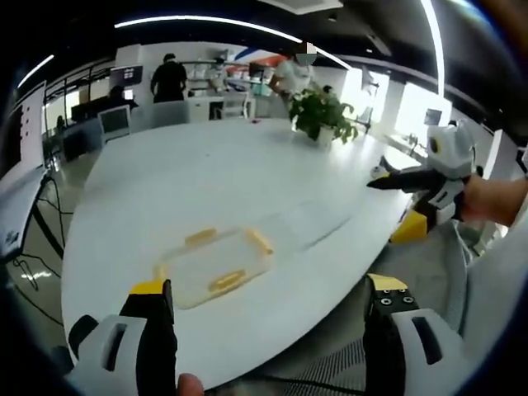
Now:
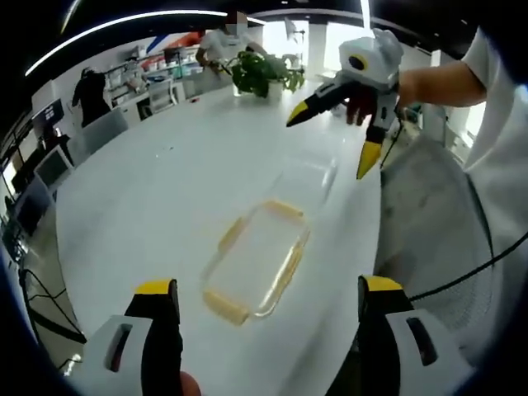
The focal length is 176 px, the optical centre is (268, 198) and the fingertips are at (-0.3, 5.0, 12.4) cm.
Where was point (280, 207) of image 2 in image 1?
[255, 238]
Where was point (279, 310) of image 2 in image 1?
[200, 310]
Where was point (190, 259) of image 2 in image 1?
[163, 241]
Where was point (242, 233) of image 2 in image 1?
[212, 244]
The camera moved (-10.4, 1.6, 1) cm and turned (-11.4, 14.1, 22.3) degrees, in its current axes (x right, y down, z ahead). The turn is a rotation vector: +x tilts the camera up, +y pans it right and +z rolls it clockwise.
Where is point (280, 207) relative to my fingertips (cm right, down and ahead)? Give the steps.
Same point in image 1: (255, 238)
Lens distortion: small
Corrected for the turn = (255, 238) rotated by (11.4, -14.1, -22.3) degrees = (222, 214)
Disparity in x = 222 − 280 = -58 px
Pixels from centre = 222 − 268 = -46 px
Depth = (focal length × move right − pixels from centre × move ahead) / disparity = (176 × (-10.4) − (-46) × 1) / (-58) = (-1830.4 − (-46)) / (-58) = -1784.4 / (-58) = 30.8 cm
Right of the camera = (x − centre x) × depth / focal length = (280 − 268) × 30.8 / 176 = 2.1 cm
Down from the camera = (y − centre y) × depth / focal length = (207 − 198) × 30.8 / 176 = 1.6 cm
From the fingertips = (right, down, depth) − fingertips = (2.1, 1.6, 30.8) − (-0.3, 5.0, 12.4) = (2.4, -3.4, 18.4) cm
Between the fingers? no
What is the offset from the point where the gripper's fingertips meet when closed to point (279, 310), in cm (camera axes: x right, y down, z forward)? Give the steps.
Same point in image 1: (200, 310)
Lens distortion: too large to triangulate
Depth ≈ 19.1 cm
Right of the camera ≈ 1.3 cm
Down from the camera ≈ 14.4 cm
From the fingertips = (right, down, depth) − fingertips = (1.3, 14.4, 19.1) − (-0.3, 5.0, 12.4) = (1.6, 9.4, 6.7) cm
Between the fingers? no
